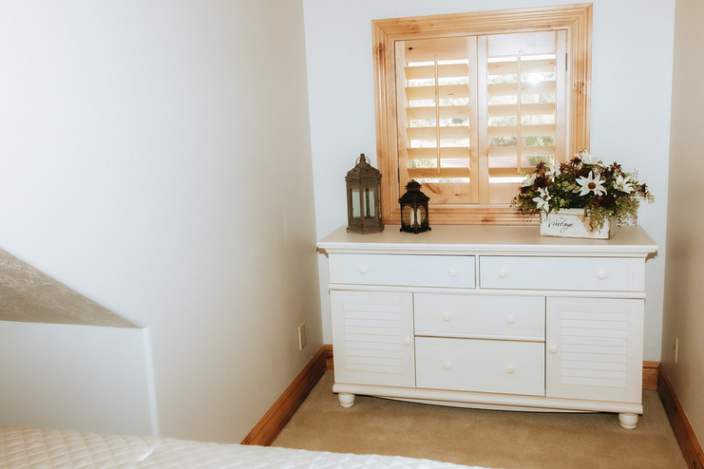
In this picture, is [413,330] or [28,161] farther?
[413,330]

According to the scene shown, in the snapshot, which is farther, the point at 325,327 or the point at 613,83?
the point at 325,327

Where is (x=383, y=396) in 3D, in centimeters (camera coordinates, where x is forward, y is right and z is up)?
(277, 15, -74)

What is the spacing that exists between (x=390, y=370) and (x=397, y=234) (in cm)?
62

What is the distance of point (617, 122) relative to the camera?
271 cm

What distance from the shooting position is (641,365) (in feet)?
7.94

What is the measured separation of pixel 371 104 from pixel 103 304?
175 centimetres

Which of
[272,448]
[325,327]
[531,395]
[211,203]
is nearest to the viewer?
[272,448]

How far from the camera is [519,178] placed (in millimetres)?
2847

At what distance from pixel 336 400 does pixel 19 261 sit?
6.10 ft

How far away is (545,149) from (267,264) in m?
1.39

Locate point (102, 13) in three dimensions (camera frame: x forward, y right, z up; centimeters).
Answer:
(160, -66, 58)

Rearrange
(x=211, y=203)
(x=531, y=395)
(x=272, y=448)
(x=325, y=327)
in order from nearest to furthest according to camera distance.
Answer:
(x=272, y=448)
(x=211, y=203)
(x=531, y=395)
(x=325, y=327)

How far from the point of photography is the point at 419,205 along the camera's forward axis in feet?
9.02

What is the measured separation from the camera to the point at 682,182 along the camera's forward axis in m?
2.42

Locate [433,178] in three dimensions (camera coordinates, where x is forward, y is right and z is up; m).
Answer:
(2.97, 0.41, 0.28)

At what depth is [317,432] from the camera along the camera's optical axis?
2.64 metres

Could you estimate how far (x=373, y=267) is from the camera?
2648mm

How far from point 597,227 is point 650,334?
0.80 m

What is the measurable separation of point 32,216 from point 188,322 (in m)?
0.72

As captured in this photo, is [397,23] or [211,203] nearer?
[211,203]

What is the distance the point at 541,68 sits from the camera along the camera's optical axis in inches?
108

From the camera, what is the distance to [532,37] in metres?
2.74
